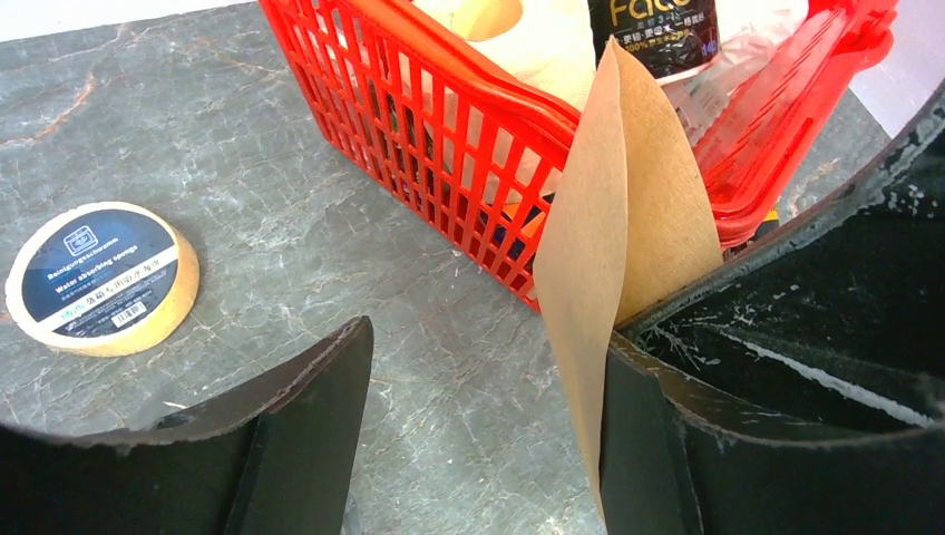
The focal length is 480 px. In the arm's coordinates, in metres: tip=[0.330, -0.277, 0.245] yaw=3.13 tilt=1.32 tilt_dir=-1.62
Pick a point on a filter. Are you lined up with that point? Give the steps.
Filter: pixel (635, 188)
Going straight down, the gripper lands at: (438, 426)
Offset right in the picture ≈ 0.038 m
Offset up in the picture ≈ 0.026 m
Picture right, in the arm's axes = (cos(yaw), sin(yaw)) = (cos(3.13), sin(3.13)) = (-1.000, 0.012)
Picture up, in the arm's axes = (-sin(yaw), cos(yaw)) = (-0.012, -1.000)
Move = offset right × picture right + offset up × picture up = 0.038 × (-1.000, 0.012) + 0.026 × (-0.012, -1.000) = (-0.038, -0.026) m
Goal = tip + move = (0.330, -0.277) + (-0.038, -0.026) = (0.292, -0.303) m
Length of the move = √((-0.038)² + (-0.026)²) = 0.046 m
Lined up (within 0.02 m)? 0.046 ≥ 0.02, so no
